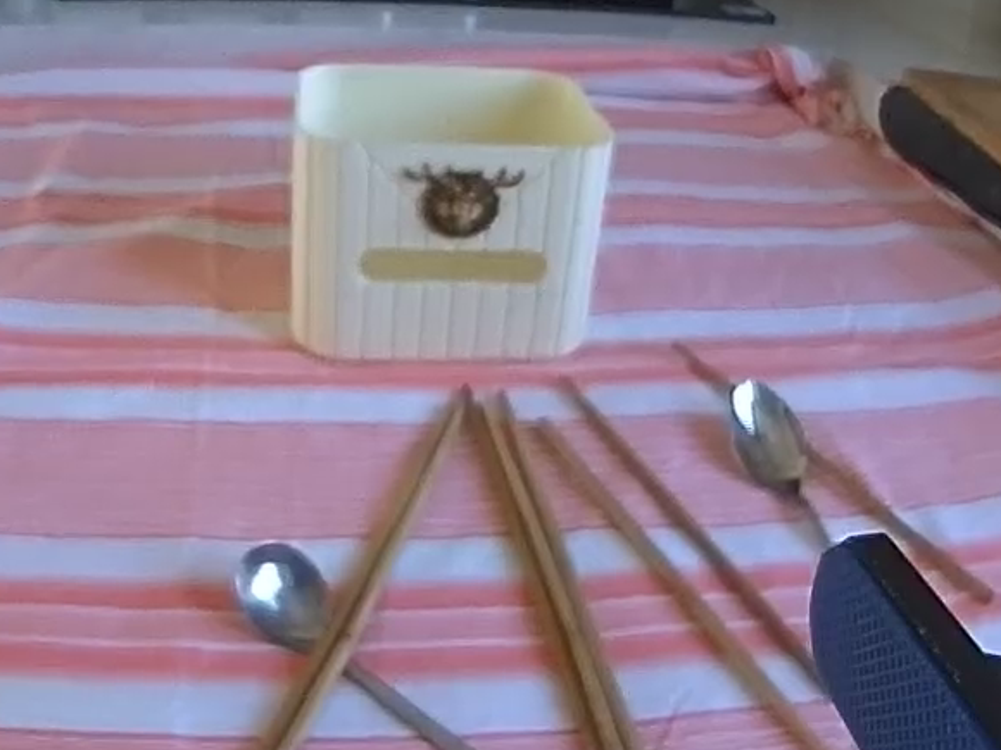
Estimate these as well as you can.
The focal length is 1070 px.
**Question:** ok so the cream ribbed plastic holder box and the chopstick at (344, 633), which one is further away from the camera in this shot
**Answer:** Of the cream ribbed plastic holder box and the chopstick at (344, 633), the camera is farther from the cream ribbed plastic holder box.

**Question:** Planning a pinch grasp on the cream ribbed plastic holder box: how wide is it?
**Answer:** For the cream ribbed plastic holder box, the width is 15.6 centimeters.

